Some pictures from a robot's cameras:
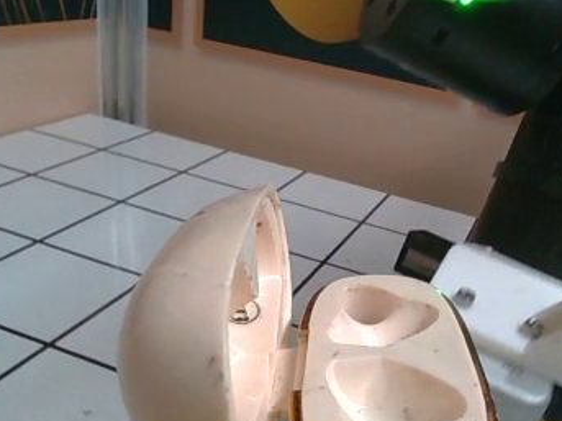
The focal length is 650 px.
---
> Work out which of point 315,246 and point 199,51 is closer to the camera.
point 315,246
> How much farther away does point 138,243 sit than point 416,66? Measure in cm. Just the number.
32.8
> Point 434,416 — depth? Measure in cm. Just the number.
7.0
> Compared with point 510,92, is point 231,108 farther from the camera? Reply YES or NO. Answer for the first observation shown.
YES
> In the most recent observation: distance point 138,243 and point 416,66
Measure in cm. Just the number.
37.2
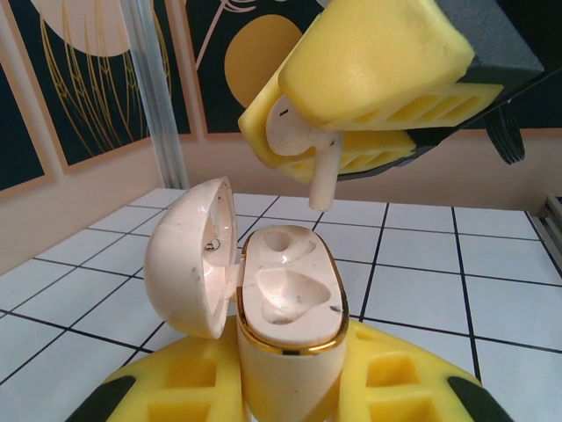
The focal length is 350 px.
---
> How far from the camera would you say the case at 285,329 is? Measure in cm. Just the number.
6.1
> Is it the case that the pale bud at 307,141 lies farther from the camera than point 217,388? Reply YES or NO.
YES
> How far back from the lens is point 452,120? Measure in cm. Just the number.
10.2
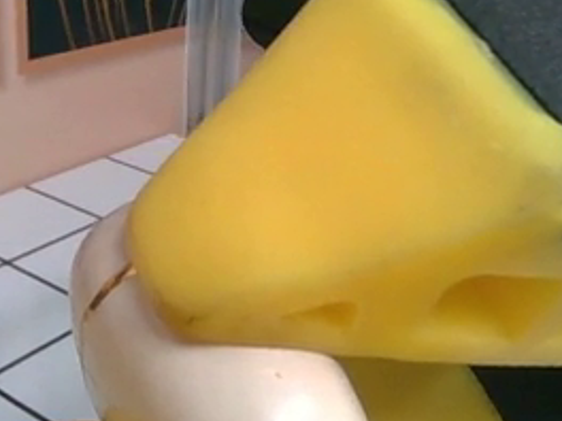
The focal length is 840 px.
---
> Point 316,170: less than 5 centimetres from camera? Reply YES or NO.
NO
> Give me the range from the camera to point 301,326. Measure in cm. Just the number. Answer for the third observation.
7.5
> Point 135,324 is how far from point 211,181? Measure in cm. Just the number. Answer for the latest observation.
1.5
